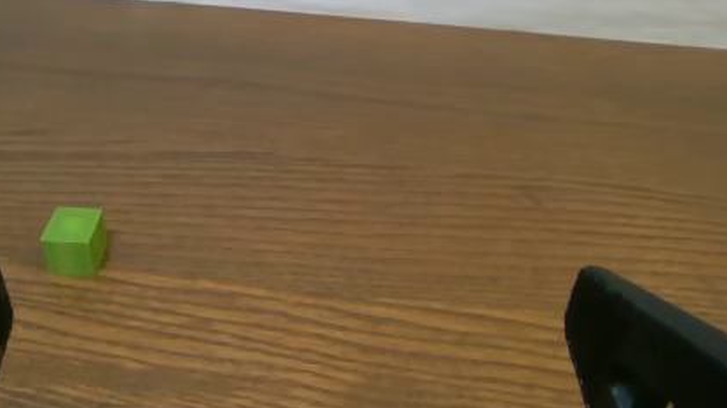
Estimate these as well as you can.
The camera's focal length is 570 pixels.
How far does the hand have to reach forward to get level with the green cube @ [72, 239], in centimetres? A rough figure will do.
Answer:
16cm.
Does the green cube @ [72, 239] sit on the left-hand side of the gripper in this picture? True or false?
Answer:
True.
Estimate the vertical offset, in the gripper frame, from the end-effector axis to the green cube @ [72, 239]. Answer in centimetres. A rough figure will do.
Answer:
Down by 13cm.
